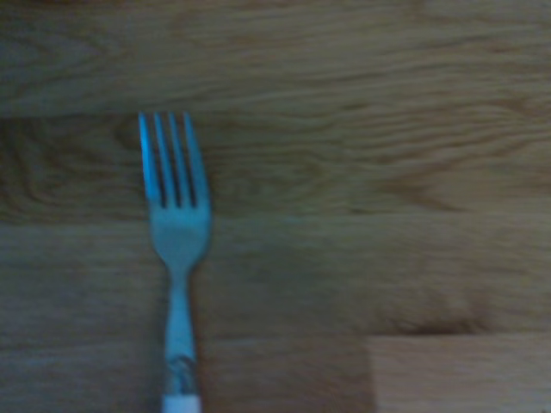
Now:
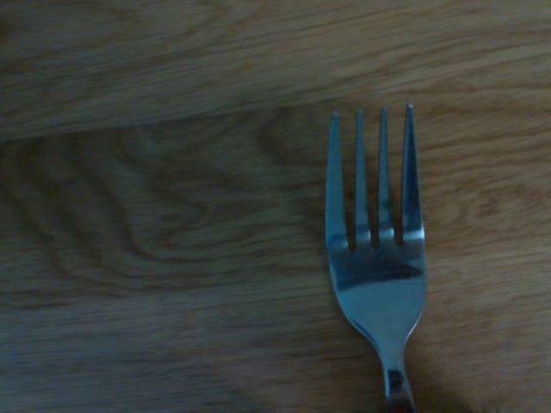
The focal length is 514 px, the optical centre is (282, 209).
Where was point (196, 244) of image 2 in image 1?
[67, 195]
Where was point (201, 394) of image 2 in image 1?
[58, 289]
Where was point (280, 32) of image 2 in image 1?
[139, 66]
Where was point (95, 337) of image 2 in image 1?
out of view
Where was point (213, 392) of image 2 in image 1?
[65, 288]
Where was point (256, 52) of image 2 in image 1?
[123, 77]
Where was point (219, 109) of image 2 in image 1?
[94, 111]
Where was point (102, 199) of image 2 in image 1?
[14, 162]
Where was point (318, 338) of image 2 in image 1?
[136, 261]
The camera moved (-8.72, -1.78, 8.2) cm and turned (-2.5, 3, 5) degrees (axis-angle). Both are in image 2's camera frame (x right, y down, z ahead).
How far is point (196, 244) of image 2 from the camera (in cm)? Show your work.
Match in image 1: (67, 195)
Lens distortion: small
Without the rotation = (67, 195) rotated by (2.5, -3, -5) degrees = (33, 192)
Parallax in x = 33 - 196 = -163 px
Pixels from centre = 33 - 282 = -249 px
Depth = (focal length * move right - pixels from centre * move ahead) / parallax = (514 * (-8.72) - (-249) * 8.2) / (-163) = (-4482.08 - (-2041.8)) / (-163) = -2440.28 / (-163) = 15.0 cm
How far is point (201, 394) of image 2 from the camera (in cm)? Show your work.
Match in image 1: (58, 289)
Lens distortion: small
Without the rotation = (58, 289) rotated by (2.5, -3, -5) degrees = (34, 289)
Parallax in x = 34 - 201 = -167 px
Pixels from centre = 34 - 282 = -248 px
Depth = (focal length * move right - pixels from centre * move ahead) / parallax = (514 * (-8.72) - (-248) * 8.2) / (-167) = (-4482.08 - (-2033.6)) / (-167) = -2448.48 / (-167) = 14.7 cm
